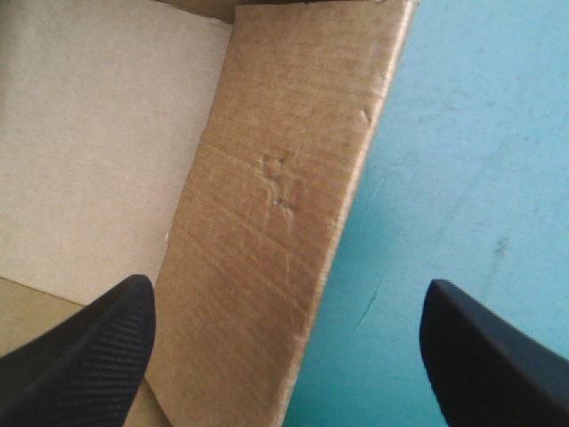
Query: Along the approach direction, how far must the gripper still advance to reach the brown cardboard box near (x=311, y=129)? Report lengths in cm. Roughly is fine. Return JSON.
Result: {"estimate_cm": 4}
